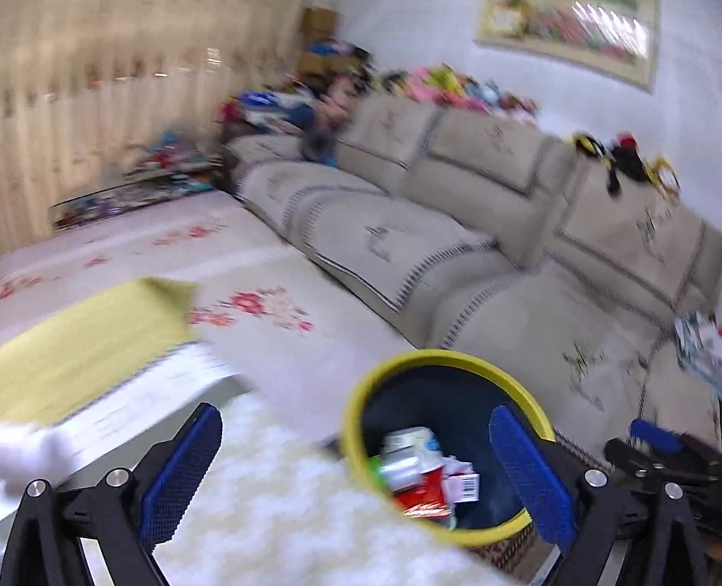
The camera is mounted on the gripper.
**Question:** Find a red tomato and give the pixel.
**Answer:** I can't answer that: there isn't a red tomato in the photo.

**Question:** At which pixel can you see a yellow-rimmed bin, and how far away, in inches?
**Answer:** x=355, y=399, 12.1 in

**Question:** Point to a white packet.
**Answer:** x=464, y=486

